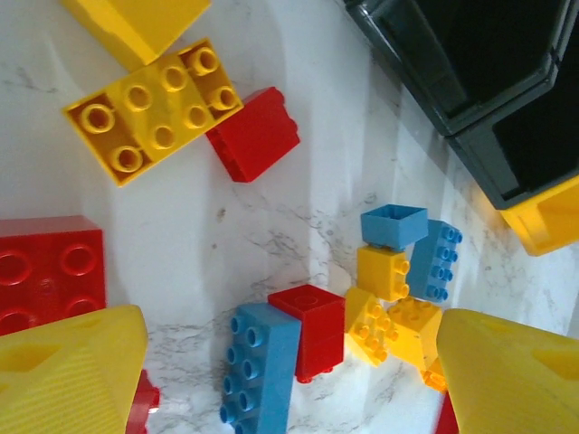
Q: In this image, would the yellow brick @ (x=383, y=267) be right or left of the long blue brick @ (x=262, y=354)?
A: right
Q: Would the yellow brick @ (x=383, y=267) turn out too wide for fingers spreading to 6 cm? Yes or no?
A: no
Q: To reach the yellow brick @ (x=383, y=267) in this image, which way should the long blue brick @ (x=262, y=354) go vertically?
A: up
